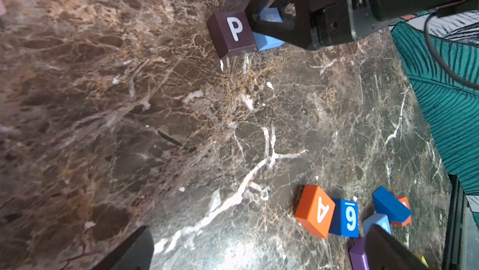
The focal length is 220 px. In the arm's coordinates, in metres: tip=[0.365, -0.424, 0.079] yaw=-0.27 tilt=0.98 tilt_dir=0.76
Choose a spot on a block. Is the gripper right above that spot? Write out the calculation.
Block: at (316, 210)
Where the gripper would land: (203, 222)
Gap right in the picture ≈ 0.094 m
Gap up in the picture ≈ 0.003 m
Picture right, in the arm's axes = (cos(yaw), sin(yaw)) = (cos(-0.27), sin(-0.27)) = (0.964, -0.267)
Picture up, in the arm's axes = (-sin(yaw), cos(yaw)) = (0.267, 0.964)
Move = gap right × picture right + gap up × picture up = 0.094 × (0.964, -0.267) + 0.003 × (0.267, 0.964) = (0.091, -0.022) m
Target = tip + move = (0.365, -0.424) + (0.091, -0.022) = (0.456, -0.446) m
Length of the move = √(0.091² + (-0.022)²) = 0.094 m
Lined up (within 0.02 m)? 0.094 ≥ 0.02, so no
